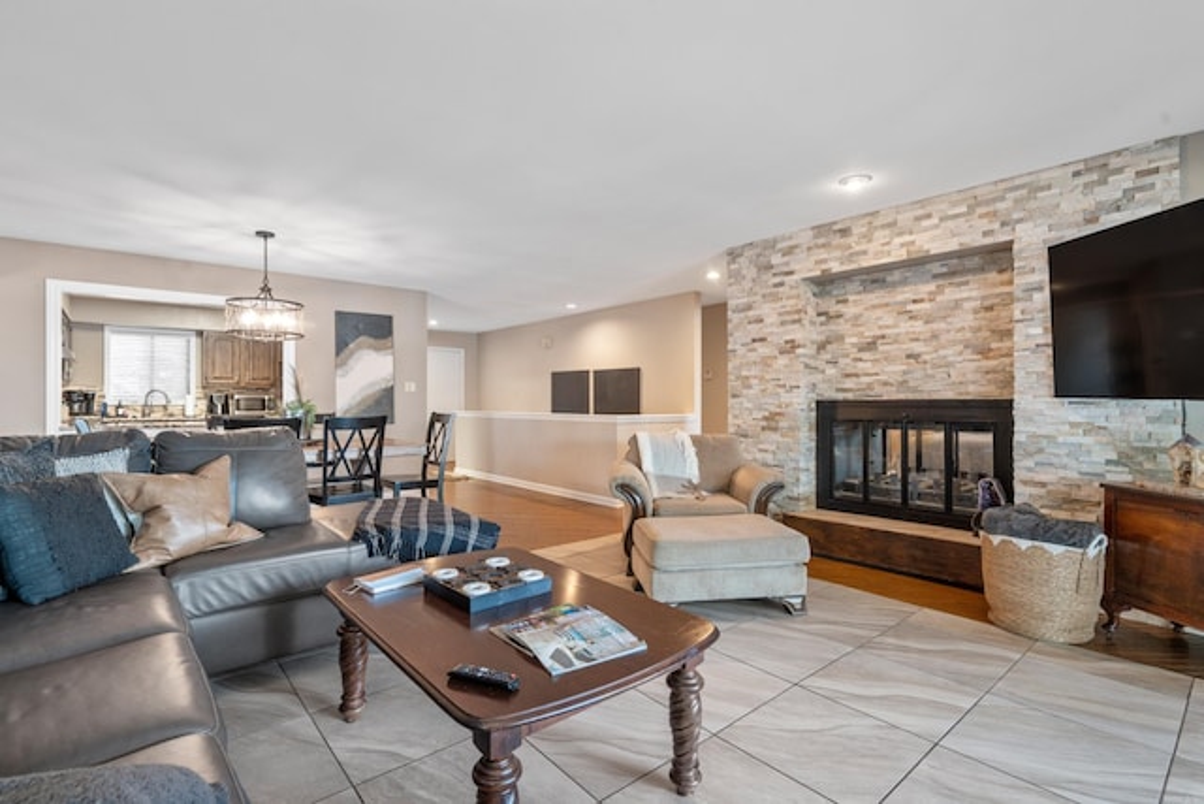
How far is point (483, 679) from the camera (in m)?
1.293
